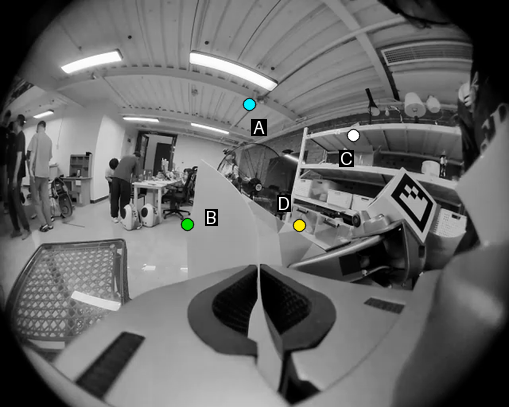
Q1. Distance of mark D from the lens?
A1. 155 centimetres.

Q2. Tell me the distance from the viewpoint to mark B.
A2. 234 centimetres.

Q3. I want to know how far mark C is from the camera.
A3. 98 centimetres.

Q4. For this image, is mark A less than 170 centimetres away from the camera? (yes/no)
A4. No.

